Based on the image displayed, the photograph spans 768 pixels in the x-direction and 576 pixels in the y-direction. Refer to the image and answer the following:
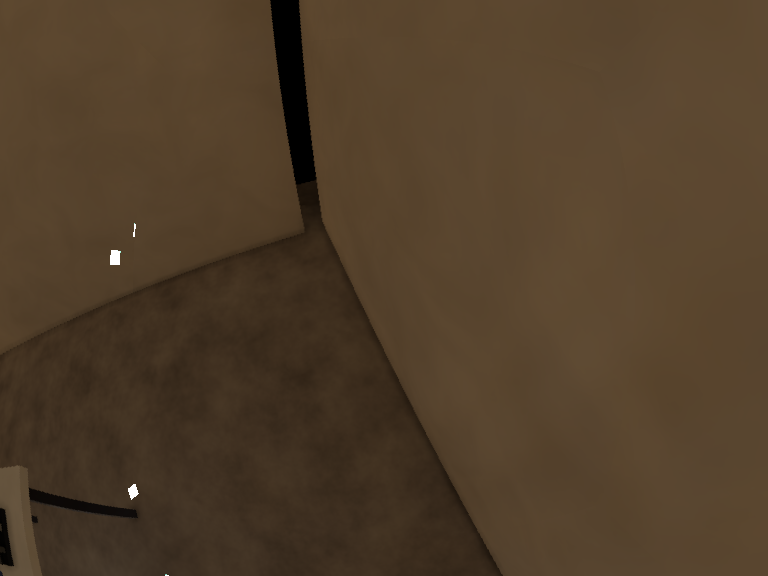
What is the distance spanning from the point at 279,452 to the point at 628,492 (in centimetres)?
131.2

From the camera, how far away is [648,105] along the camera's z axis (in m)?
0.184

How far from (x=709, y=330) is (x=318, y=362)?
150.5 cm

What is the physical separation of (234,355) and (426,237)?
126.7cm

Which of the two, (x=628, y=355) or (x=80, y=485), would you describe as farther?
(x=80, y=485)

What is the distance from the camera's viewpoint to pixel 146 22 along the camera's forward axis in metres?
0.738

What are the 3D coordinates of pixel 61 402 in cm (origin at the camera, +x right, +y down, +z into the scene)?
(-205.0, 72.8, 118.8)

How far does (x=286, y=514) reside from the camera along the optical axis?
1.063 metres

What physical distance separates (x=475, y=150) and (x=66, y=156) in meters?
1.844

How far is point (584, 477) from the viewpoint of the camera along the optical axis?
0.400m

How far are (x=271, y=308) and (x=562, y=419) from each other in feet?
5.135

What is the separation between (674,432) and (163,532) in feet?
5.874

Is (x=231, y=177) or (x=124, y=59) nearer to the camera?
(x=124, y=59)

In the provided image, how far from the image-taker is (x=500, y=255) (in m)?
0.491

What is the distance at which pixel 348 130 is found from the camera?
99.8 centimetres

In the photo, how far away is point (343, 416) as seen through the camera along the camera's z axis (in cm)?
135.5

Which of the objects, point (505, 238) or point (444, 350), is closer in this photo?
point (505, 238)

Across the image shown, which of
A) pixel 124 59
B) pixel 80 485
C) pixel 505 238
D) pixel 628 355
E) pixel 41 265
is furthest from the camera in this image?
pixel 41 265

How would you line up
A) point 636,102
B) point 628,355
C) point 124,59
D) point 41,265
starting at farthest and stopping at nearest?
point 41,265 → point 124,59 → point 628,355 → point 636,102

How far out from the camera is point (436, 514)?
1.087 m

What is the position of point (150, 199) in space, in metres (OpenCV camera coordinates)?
(-1.278, -0.484, 1.378)

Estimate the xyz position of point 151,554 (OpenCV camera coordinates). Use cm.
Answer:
(-108.0, 123.8, 82.3)

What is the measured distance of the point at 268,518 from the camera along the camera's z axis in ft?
3.422
